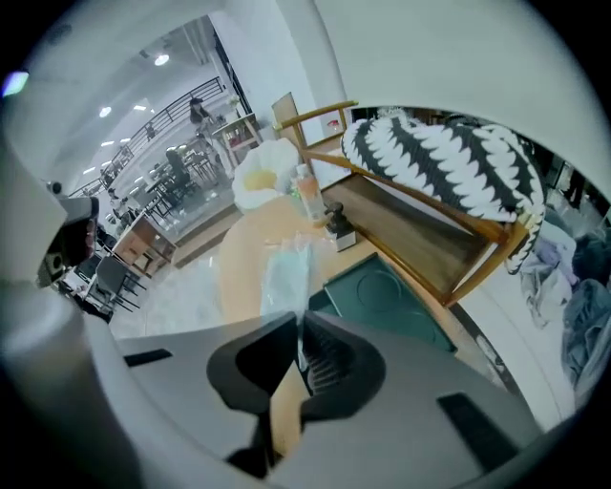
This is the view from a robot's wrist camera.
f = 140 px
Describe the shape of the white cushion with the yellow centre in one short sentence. It is shaped like a flower with rounded petals.
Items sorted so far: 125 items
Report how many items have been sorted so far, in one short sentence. So far, 125 items have been sorted.
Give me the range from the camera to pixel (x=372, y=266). ~29.1 centimeters.
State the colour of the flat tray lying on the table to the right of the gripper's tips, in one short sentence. The tray is dark green.
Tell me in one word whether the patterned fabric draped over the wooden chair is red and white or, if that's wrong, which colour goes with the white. Black
